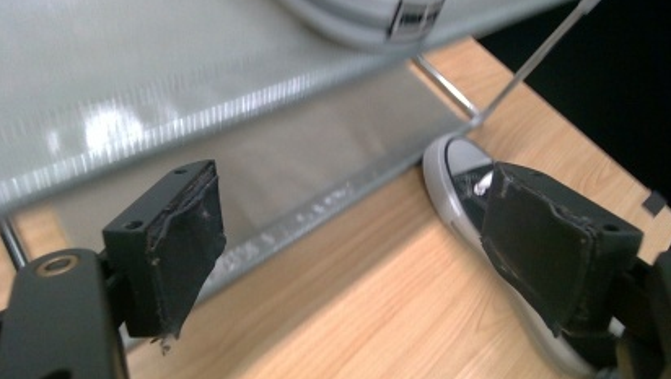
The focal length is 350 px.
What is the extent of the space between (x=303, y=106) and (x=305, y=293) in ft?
0.673

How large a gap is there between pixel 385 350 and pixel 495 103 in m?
0.317

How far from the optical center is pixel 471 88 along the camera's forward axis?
1.627 ft

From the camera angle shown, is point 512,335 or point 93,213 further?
point 512,335

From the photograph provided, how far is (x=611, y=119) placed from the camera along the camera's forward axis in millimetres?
650

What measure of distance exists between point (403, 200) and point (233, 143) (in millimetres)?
179

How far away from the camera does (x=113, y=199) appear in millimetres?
285

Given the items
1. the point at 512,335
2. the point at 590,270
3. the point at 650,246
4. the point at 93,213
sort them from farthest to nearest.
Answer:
the point at 650,246 → the point at 512,335 → the point at 93,213 → the point at 590,270

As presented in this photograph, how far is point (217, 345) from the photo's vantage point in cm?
25.5

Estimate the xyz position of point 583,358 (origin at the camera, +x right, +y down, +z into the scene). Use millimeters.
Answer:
(203, 139, 290)

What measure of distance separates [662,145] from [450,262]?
54.3 cm

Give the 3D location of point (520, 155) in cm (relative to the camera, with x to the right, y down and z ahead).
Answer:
(23.7, -4.4, 45.4)

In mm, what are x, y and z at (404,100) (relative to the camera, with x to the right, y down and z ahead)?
(87, -113, 444)

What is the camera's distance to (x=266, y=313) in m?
0.275

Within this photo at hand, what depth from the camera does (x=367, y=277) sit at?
0.313 m

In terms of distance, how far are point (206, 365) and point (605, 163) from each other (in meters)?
0.551

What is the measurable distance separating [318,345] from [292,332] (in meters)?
0.022

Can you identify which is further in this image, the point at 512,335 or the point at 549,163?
the point at 549,163

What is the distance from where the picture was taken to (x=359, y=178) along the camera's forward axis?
362 mm

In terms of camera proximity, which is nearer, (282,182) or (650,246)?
(282,182)

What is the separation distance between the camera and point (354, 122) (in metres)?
0.401

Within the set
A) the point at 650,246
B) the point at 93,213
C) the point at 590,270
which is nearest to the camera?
the point at 590,270

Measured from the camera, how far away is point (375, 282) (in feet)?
1.024
